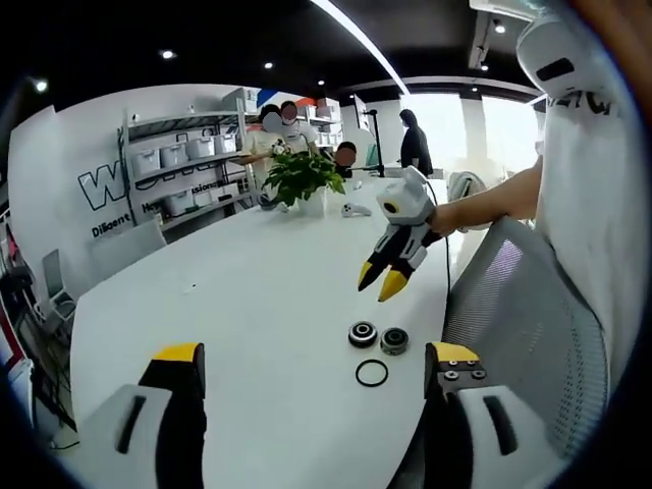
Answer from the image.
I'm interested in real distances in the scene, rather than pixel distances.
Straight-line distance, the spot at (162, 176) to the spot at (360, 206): 247 cm.
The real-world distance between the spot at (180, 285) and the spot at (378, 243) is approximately 55 cm.
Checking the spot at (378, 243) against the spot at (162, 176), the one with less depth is the spot at (378, 243).
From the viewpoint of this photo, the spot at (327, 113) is 391 cm away.
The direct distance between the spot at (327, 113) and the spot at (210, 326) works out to 466 cm.
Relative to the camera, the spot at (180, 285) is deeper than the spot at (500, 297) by 31 cm.
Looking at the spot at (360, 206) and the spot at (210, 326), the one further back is the spot at (360, 206).
